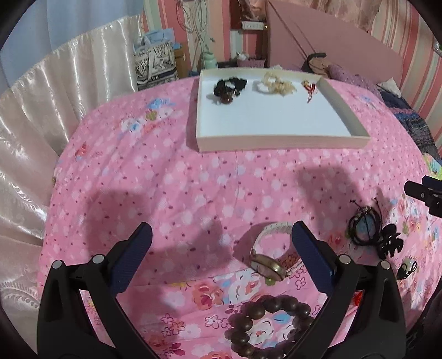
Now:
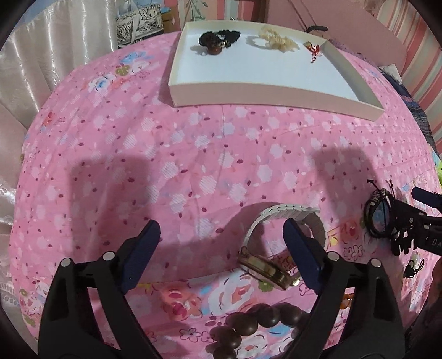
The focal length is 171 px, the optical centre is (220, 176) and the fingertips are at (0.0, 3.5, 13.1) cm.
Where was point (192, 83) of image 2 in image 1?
[213, 136]
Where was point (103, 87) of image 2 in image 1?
[137, 130]
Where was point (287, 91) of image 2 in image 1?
[285, 138]
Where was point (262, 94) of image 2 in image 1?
[265, 142]
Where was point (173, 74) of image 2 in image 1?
[197, 128]
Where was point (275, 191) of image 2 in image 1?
[275, 214]
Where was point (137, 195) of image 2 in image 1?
[176, 218]
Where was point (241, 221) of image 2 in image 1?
[251, 235]
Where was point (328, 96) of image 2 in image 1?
[318, 137]
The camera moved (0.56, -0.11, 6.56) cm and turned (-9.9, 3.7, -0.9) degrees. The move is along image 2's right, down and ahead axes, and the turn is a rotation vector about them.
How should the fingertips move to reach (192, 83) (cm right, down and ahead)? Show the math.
In image 1: (213, 136)
Lens distortion: too large to triangulate
Depth by eye ≈ 15.0 cm
Right of the camera ≈ -2.8 cm
Down from the camera ≈ -9.2 cm
Offset = (right, down, depth) - fingertips = (-2.8, -9.2, 15.0) - (0.0, 3.5, 13.1) = (-2.8, -12.7, 1.9) cm
Would closing now pinch that exact spot? no
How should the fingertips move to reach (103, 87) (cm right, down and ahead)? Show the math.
In image 1: (137, 130)
Lens distortion: too large to triangulate
Depth by eye ≈ 18.5 cm
Right of the camera ≈ -17.5 cm
Down from the camera ≈ -13.3 cm
Offset = (right, down, depth) - fingertips = (-17.5, -13.3, 18.5) - (0.0, 3.5, 13.1) = (-17.5, -16.8, 5.4) cm
Would closing now pinch that exact spot? no
